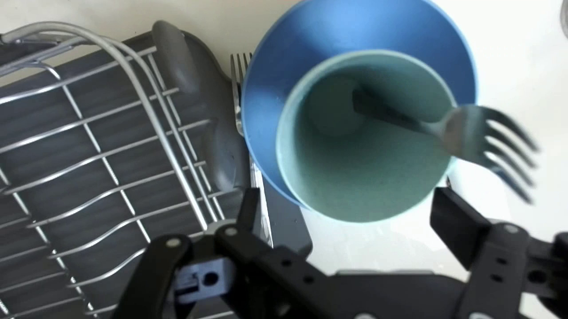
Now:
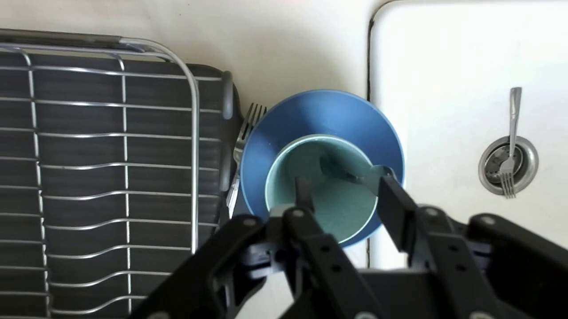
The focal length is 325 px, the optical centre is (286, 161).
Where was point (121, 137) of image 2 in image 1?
[100, 160]
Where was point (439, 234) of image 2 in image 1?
on the gripper
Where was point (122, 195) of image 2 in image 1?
[134, 223]
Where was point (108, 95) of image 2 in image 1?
[66, 115]
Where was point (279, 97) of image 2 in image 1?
[266, 32]
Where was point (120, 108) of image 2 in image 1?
[81, 126]
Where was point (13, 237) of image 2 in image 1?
[54, 299]
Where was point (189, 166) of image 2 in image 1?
[187, 166]
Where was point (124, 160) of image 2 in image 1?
[116, 185]
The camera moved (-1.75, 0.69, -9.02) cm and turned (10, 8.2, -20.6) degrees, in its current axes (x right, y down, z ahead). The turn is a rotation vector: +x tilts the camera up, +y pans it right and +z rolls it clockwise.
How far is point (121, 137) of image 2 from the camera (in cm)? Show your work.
In image 1: (100, 160)
Lens distortion: small
Without the rotation = (100, 160) rotated by (-10, -8.2, 20.6) degrees = (37, 138)
Shift in x = 37 - 121 = -84 px
Pixels from centre = 37 - 286 = -249 px
Depth = (focal length × move right - pixels from centre × move ahead) / shift = (325 × (-1.75) - (-249) × (-9.02)) / (-84) = (-568.75 - 2245.98) / (-84) = -2814.73 / (-84) = 33.5 cm
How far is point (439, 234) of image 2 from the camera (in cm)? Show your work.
In image 1: it moves with the camera, so can't triangulate
Depth by eye ≈ 10.5 cm
